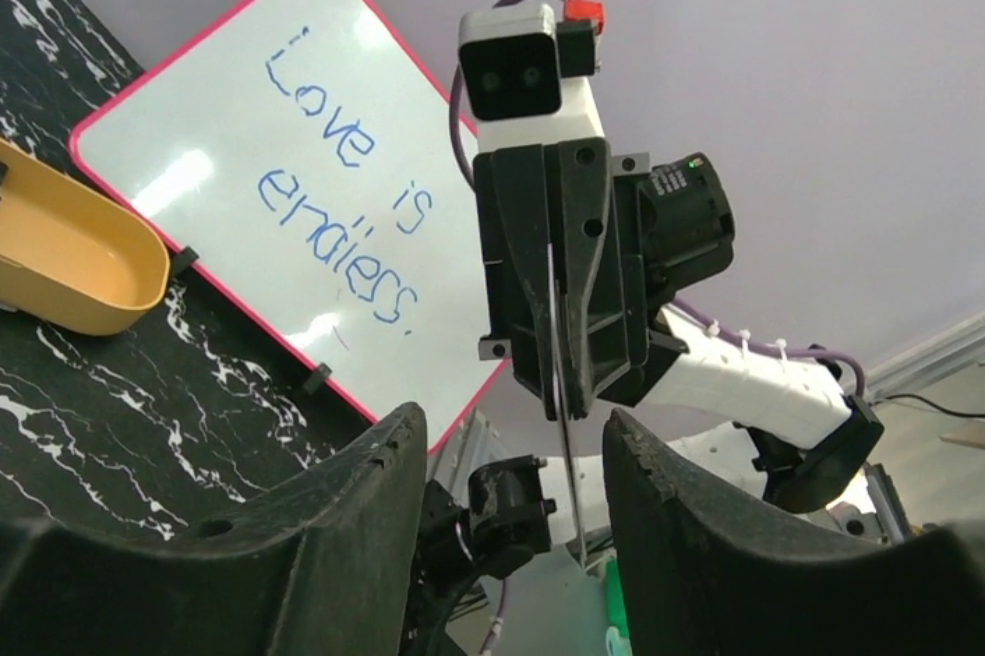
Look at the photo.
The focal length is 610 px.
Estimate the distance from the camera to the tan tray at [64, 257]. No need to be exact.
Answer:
~43 centimeters
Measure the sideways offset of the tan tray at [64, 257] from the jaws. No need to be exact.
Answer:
left 33 centimeters
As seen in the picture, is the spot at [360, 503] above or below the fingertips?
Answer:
below
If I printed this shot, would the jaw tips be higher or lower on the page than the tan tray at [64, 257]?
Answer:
lower
